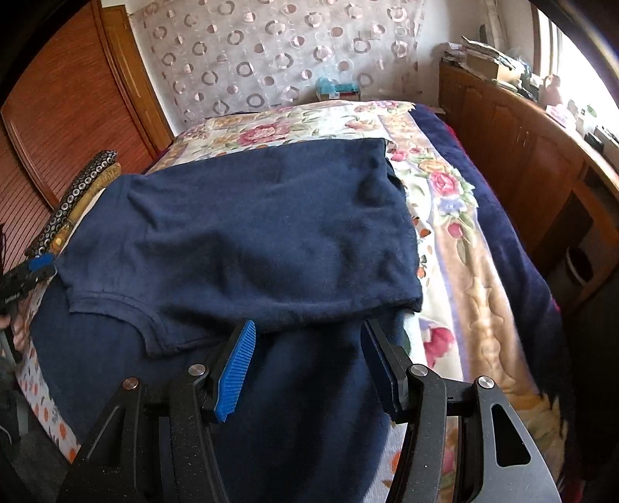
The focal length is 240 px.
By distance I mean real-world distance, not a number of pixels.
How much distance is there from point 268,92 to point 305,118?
0.910 m

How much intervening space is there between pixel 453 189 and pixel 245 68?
1.825m

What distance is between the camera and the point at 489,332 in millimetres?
372

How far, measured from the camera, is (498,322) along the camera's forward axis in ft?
1.239

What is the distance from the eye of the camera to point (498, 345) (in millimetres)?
351

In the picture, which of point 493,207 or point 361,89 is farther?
point 361,89

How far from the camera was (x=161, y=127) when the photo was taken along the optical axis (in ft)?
5.215

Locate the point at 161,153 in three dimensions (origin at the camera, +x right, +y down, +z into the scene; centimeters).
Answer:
(-86.5, -66.0, 113.1)

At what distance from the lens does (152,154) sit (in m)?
1.075

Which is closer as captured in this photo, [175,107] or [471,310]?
[471,310]

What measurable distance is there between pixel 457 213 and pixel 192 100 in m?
2.215

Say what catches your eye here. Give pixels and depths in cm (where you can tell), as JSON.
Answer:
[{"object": "wooden cabinet", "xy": [522, 155]}, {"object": "floral bedspread", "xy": [445, 186], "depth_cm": 63.9}, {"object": "wooden wardrobe", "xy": [70, 105]}, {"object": "stitched sleeve hem", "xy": [112, 306]}]

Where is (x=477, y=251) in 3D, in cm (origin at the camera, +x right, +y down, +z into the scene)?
(41.4, -3.3, 48.3)

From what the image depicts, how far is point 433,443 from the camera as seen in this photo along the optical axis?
42 millimetres

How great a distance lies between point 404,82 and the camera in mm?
1438

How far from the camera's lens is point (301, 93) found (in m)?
1.625

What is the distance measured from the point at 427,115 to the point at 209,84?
5.635ft

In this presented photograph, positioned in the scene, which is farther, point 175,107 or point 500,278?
point 175,107
